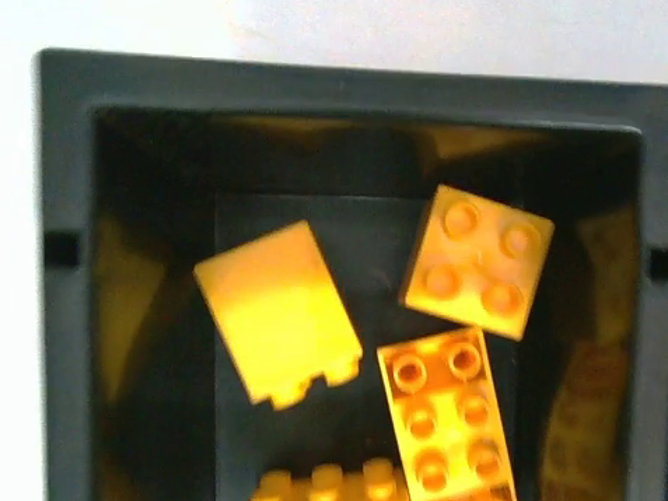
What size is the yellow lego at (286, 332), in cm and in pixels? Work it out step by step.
Physical size: about 3.9 cm
Edge pixels: (249, 243), (308, 382)
Size in the image = sqrt((308 - 249)^2 + (382 - 243)^2) = 151 px
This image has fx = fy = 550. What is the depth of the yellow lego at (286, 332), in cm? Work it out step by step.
Distance from the camera = focal length * physical size / size in the image = 550 * 3.9 / 151 = 14.2 cm
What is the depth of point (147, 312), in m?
0.121
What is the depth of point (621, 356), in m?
0.113
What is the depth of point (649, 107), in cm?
10.6
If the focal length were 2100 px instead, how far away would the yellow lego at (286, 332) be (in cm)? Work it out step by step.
Distance from the camera = focal length * physical size / size in the image = 2100 * 3.9 / 151 = 54.2 cm
